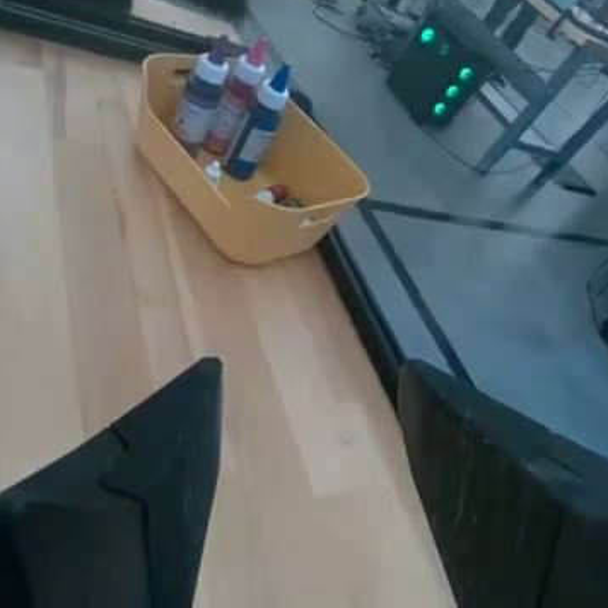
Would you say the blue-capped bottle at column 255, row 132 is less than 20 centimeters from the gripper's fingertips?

No

